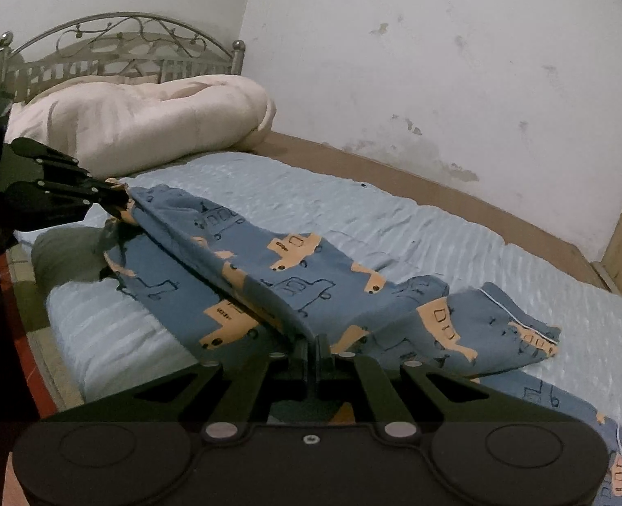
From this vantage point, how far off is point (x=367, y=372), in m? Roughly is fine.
about 0.08 m

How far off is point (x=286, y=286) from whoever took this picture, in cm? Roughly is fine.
about 26 cm

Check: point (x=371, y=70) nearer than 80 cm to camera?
no

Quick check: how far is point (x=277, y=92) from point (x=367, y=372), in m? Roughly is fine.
about 1.88 m

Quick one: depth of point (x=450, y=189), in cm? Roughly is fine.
about 125 cm

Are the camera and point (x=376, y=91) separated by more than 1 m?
yes

